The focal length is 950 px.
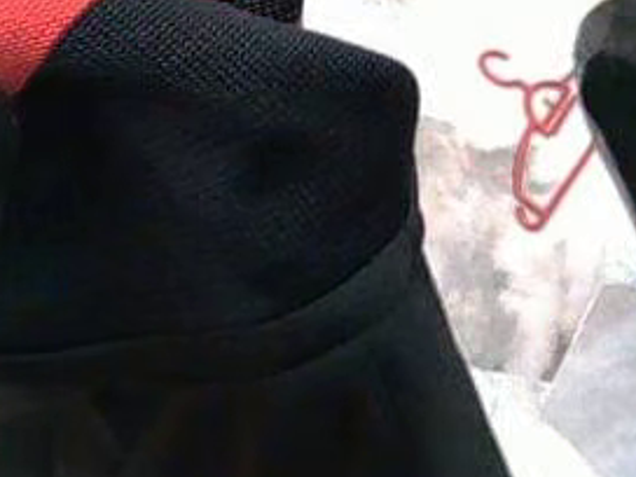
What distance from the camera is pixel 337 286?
0.397 feet

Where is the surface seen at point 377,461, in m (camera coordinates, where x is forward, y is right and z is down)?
(0.125, 0.007, 0.028)

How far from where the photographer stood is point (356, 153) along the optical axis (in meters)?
0.111

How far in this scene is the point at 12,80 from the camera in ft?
0.311

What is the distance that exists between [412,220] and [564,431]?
35.60 inches

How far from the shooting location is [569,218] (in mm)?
1076

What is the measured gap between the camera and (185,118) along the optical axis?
0.327 ft

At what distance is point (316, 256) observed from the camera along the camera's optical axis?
4.59 inches

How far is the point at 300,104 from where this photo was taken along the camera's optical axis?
0.103 meters

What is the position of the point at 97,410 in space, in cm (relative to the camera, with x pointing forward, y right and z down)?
(13.7, -3.2, 2.5)

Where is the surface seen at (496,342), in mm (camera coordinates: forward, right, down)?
(993, 179, 103)

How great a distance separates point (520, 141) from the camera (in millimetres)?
1095

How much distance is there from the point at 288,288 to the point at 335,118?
2.3 cm

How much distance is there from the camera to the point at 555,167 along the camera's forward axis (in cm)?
109.6

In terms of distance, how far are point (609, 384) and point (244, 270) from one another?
3.154ft

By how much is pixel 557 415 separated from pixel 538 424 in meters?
0.024
